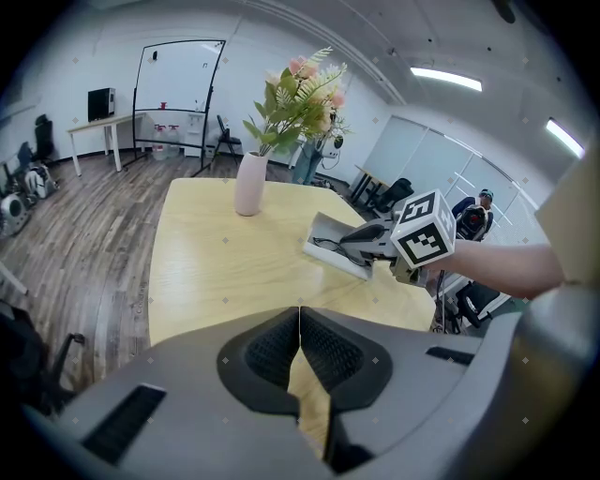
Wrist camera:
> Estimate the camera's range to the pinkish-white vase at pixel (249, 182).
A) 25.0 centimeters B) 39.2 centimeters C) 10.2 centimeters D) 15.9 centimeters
A
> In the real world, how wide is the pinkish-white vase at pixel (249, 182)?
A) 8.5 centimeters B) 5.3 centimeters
B
